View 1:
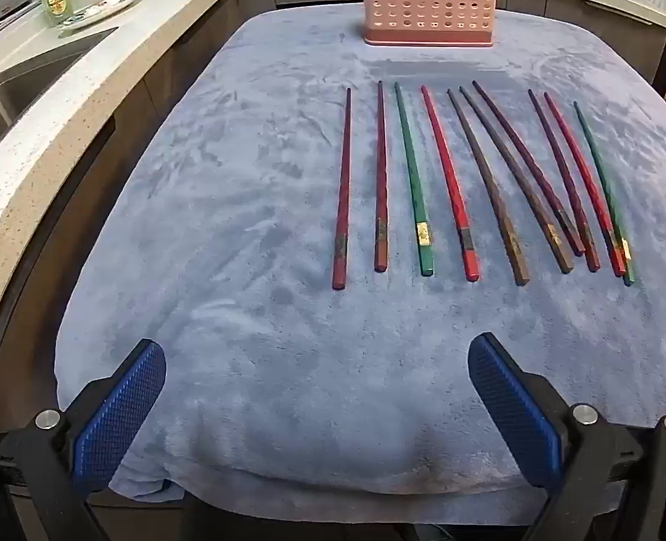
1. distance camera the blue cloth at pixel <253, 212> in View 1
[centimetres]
~27.1 centimetres
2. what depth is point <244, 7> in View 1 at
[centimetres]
~73.3 centimetres
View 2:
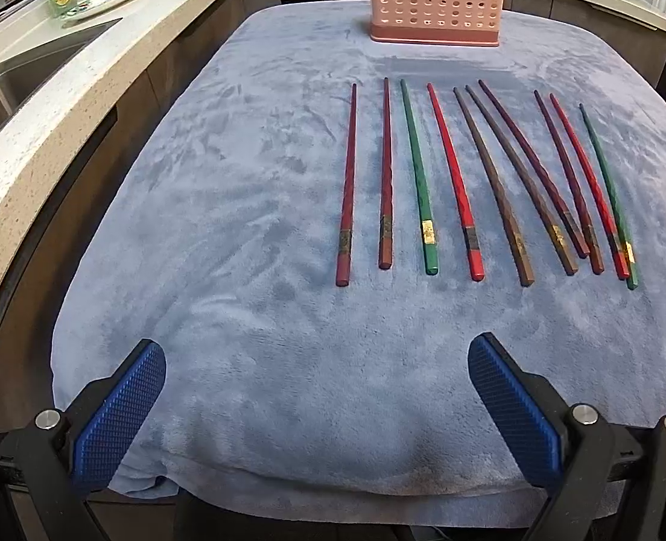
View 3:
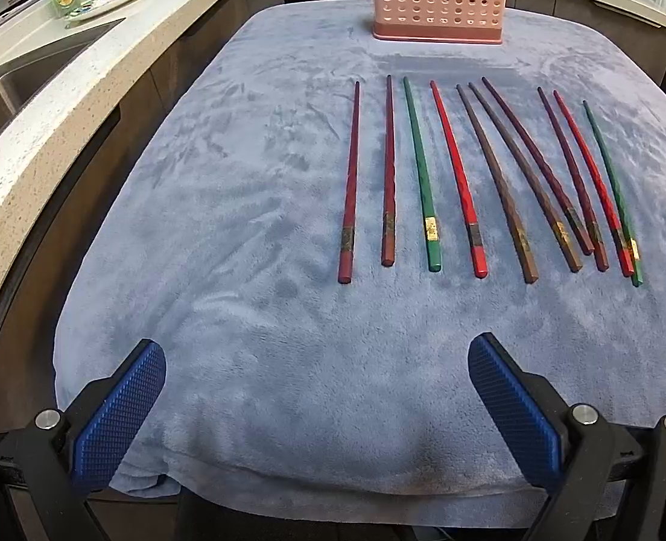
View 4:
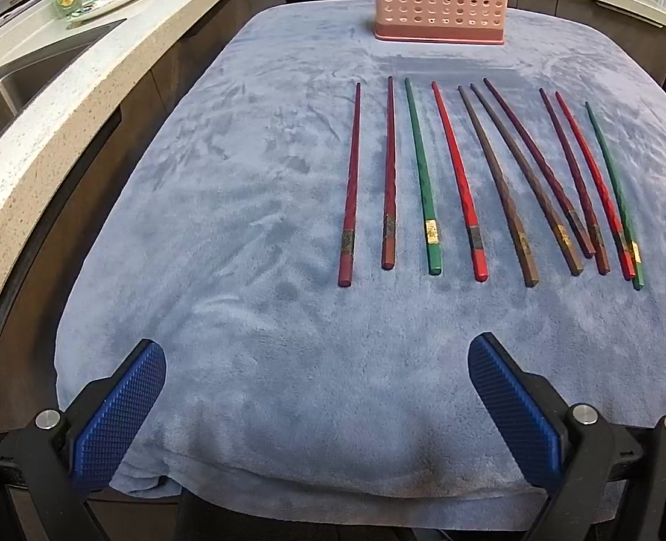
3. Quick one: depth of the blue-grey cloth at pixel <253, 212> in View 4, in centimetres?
~26.4 centimetres
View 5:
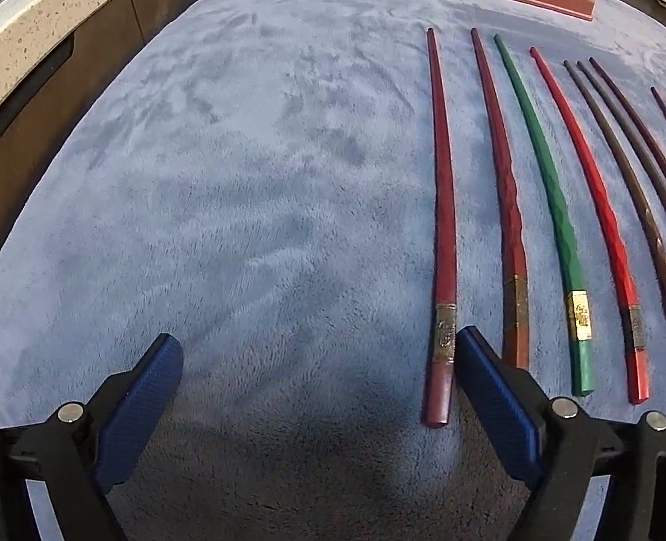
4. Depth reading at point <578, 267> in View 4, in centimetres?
~20.9 centimetres
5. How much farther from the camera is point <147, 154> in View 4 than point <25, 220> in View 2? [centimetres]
9.8 centimetres
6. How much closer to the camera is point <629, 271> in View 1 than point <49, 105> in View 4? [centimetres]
6.6 centimetres
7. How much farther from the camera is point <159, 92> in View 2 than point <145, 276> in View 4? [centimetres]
19.7 centimetres
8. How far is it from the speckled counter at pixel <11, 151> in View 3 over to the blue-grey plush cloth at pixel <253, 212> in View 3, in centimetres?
~24.0 centimetres
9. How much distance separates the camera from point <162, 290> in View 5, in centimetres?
~12.6 centimetres
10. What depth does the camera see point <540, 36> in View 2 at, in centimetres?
~44.1 centimetres
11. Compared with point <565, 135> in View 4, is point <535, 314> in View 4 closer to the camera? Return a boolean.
True
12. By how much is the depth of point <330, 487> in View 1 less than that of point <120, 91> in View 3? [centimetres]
14.8 centimetres
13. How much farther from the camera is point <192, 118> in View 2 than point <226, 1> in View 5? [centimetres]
10.0 centimetres
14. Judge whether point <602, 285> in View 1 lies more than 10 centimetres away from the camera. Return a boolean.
True
